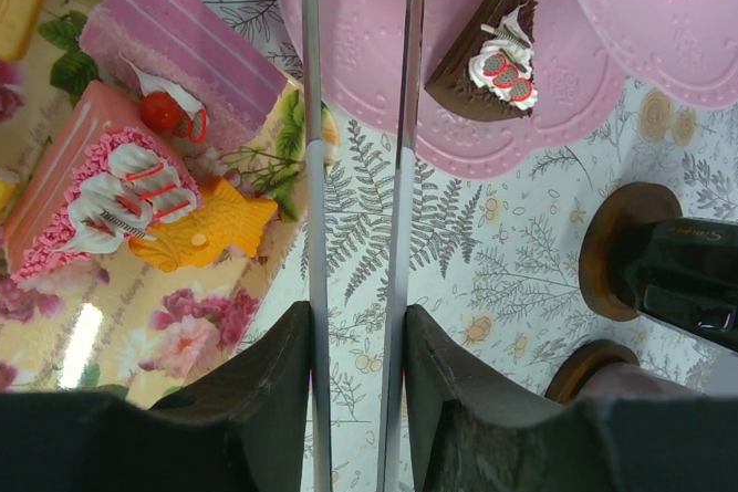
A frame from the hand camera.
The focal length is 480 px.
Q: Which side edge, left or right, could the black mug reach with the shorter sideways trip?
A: right
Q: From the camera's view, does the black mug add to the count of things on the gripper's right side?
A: yes
